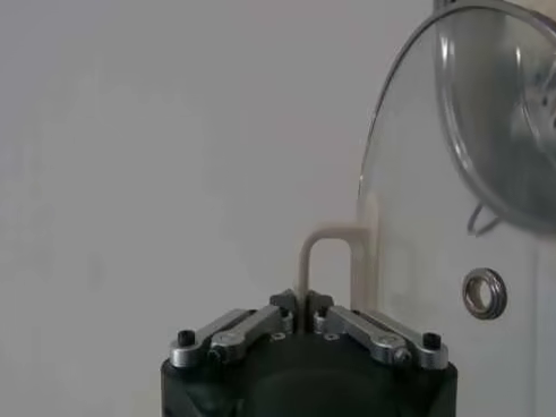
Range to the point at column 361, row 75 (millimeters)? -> 472 millimeters
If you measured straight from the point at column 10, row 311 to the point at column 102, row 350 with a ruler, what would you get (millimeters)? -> 149 millimeters
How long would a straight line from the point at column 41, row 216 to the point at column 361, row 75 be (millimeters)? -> 481 millimeters
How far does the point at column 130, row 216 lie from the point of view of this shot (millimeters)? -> 514 millimeters
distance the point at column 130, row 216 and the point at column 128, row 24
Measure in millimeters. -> 256 millimeters
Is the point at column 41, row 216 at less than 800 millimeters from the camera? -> Yes
